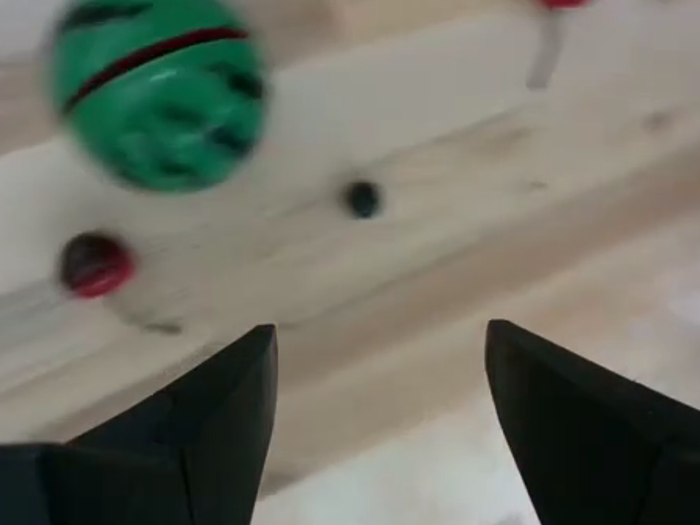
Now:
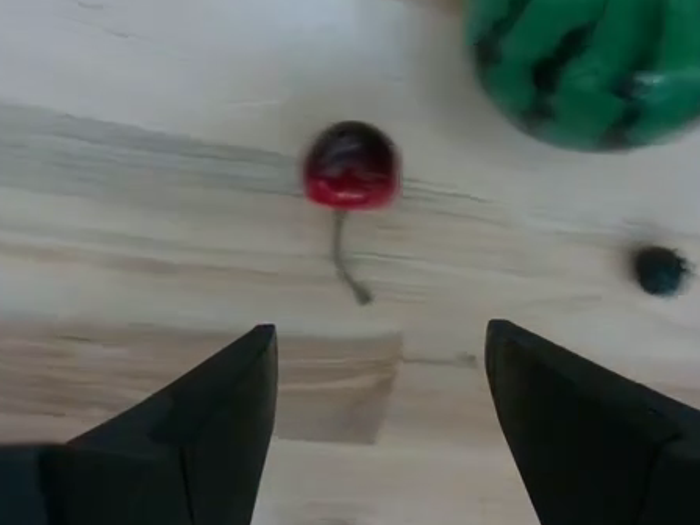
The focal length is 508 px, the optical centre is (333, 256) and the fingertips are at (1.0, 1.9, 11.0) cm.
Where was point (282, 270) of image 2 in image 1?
[104, 345]
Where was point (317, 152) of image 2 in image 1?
[66, 268]
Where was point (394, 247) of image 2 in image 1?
[173, 287]
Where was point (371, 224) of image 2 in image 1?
[144, 283]
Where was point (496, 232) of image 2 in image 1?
[236, 237]
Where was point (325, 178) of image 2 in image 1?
[81, 281]
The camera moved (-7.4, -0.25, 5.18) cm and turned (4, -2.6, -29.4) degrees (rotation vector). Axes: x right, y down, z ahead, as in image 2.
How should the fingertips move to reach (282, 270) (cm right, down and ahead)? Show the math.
Same point in image 1: (104, 345)
Lens distortion: small
Without the rotation = (104, 345) rotated by (-4, 2.6, 29.4) degrees = (106, 261)
Disparity in x = 106 − 282 = -176 px
Pixels from centre = 106 − 333 = -227 px
Depth = (focal length × move right − pixels from centre × move ahead) ÷ disparity = (508 × (-7.4) − (-227) × 5.18) ÷ (-176) = (-3759.2 − (-1175.86)) ÷ (-176) = -2583.34 ÷ (-176) = 14.7 cm
Right of the camera = (x − centre x) × depth ÷ focal length = (282 − 333) × 14.7 ÷ 508 = -1.5 cm
Down from the camera = (y − centre y) × depth ÷ focal length = (270 − 256) × 14.7 ÷ 508 = 0.4 cm
Offset = (right, down, depth) − fingertips = (-1.5, 0.4, 14.7) − (1.0, 1.9, 11.0) = (-2.5, -1.5, 3.7) cm
Would closing now pinch that exact spot? no
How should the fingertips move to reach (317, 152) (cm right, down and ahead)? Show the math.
Same point in image 1: (66, 268)
Lens distortion: small
Without the rotation = (66, 268) rotated by (-4, 2.6, 29.4) degrees = (114, 178)
Disparity in x = 114 − 317 = -203 px
Pixels from centre = 114 − 333 = -219 px
Depth = (focal length × move right − pixels from centre × move ahead) ÷ disparity = (508 × (-7.4) − (-219) × 5.18) ÷ (-203) = (-3759.2 − (-1134.42)) ÷ (-203) = -2624.78 ÷ (-203) = 12.9 cm
Right of the camera = (x − centre x) × depth ÷ focal length = (317 − 333) × 12.9 ÷ 508 = -0.4 cm
Down from the camera = (y − centre y) × depth ÷ focal length = (152 − 256) × 12.9 ÷ 508 = -2.6 cm
Offset = (right, down, depth) − fingertips = (-0.4, -2.6, 12.9) − (1.0, 1.9, 11.0) = (-1.4, -4.5, 1.9) cm
Would closing now pinch that exact spot? no
